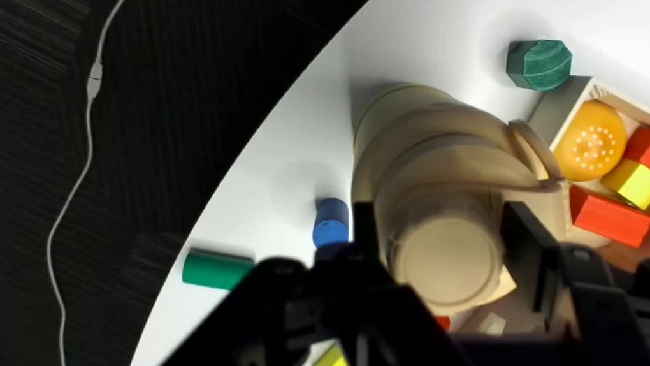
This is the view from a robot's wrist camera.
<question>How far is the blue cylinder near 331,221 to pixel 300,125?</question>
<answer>9.5 centimeters</answer>
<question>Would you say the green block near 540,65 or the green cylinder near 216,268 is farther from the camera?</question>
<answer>the green cylinder</answer>
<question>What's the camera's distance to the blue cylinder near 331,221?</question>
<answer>37.4 centimeters</answer>
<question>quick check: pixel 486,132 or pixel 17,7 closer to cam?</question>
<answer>pixel 486,132</answer>
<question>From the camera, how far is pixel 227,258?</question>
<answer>43.8 centimeters</answer>
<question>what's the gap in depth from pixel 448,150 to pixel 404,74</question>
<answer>21.5 centimeters</answer>
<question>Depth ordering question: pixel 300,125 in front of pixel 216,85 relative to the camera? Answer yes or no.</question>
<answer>yes</answer>
